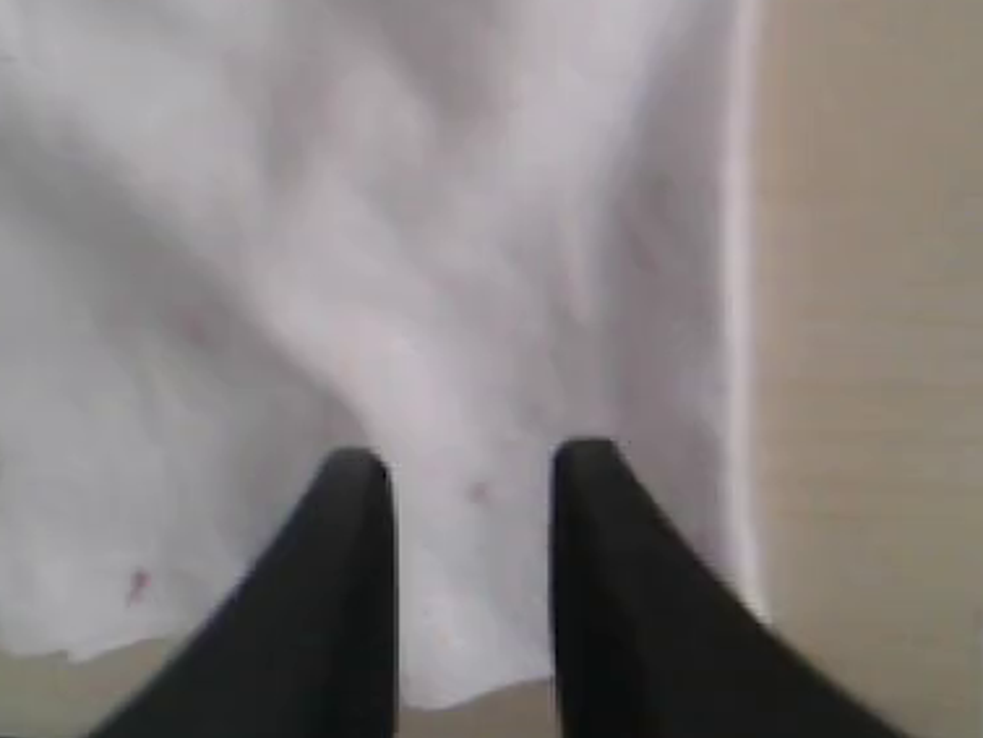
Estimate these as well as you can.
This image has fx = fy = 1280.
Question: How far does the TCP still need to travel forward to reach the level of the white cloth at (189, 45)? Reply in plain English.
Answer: Approx. 49 mm.

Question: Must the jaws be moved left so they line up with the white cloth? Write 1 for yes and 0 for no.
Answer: 1

